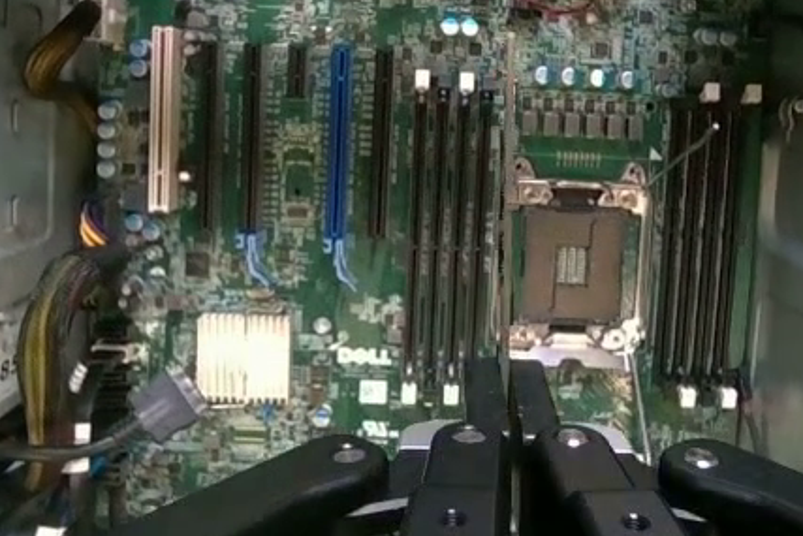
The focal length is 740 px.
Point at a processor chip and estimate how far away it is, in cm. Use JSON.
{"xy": [570, 245], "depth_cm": 36.4}
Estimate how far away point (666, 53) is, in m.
0.360
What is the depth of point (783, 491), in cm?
9.2
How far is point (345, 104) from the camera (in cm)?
34.7
